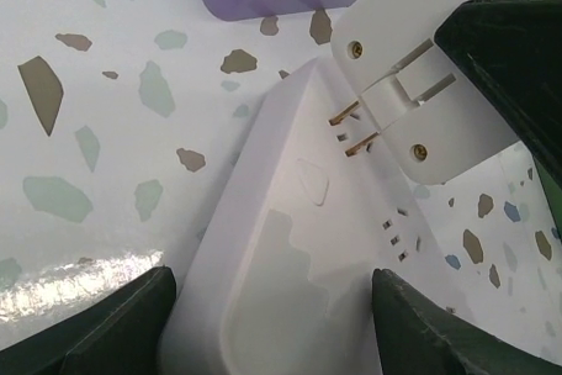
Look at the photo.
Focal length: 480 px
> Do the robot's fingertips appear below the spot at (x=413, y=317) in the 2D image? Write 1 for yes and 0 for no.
0
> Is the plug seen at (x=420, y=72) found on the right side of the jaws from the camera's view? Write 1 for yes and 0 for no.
1
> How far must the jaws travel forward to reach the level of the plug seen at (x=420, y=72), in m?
0.048
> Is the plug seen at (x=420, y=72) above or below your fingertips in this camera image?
above
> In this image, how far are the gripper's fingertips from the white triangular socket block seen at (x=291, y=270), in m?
0.019
